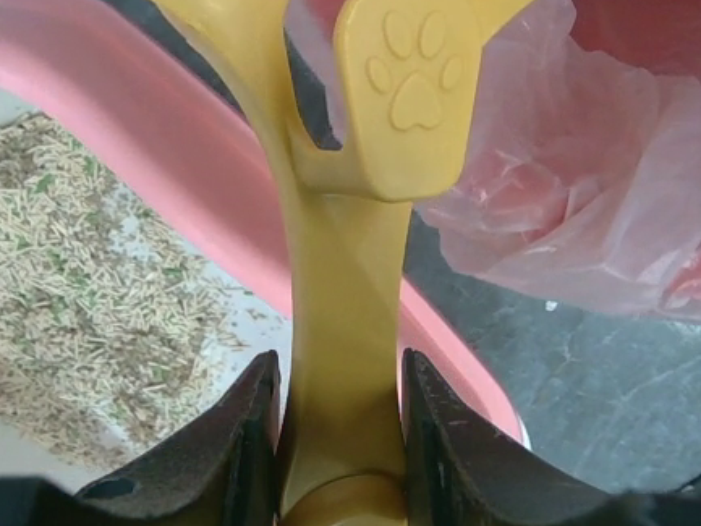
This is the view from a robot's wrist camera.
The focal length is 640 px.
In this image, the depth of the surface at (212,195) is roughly 23.8cm.
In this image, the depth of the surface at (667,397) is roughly 38.2cm.
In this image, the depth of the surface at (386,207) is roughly 10.6cm.
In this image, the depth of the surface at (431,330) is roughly 28.8cm.
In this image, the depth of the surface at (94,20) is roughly 27.2cm.
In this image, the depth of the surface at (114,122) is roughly 22.8cm.
